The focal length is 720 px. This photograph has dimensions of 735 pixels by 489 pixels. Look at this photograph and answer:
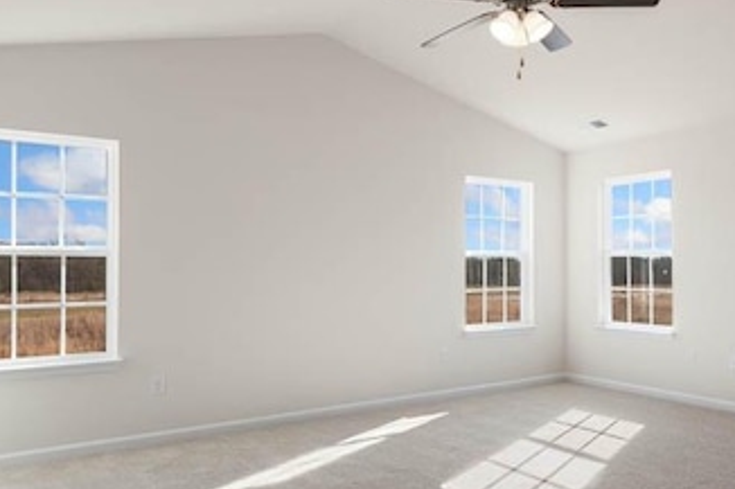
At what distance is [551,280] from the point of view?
23.7 feet

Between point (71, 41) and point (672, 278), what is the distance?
16.7 ft

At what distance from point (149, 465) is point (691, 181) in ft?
15.9

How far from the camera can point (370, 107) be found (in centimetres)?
617

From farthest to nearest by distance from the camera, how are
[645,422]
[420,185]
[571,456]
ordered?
[420,185] > [645,422] > [571,456]

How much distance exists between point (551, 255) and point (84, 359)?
4.41 meters

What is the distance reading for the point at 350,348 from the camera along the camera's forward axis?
5.98 m

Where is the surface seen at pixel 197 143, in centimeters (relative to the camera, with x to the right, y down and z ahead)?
(-119, -72, 539)

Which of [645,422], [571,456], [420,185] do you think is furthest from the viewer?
[420,185]

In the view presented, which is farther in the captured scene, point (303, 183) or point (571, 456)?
point (303, 183)

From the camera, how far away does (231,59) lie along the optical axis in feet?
18.2

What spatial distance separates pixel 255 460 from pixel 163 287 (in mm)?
1416

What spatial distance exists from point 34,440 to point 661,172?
5.38 meters

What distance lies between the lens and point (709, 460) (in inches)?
168

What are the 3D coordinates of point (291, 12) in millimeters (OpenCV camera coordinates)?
(-491, -1589, 5090)

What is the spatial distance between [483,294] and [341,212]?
1.77 m

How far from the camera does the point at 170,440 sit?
519cm

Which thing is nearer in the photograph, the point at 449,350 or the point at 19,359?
the point at 19,359

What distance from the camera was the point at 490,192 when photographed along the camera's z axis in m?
7.02

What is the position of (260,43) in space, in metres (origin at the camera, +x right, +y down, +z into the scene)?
(-0.78, -1.52, 5.68)

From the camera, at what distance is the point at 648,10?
14.2 ft

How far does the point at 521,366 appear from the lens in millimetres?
6970

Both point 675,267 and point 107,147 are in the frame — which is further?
point 675,267
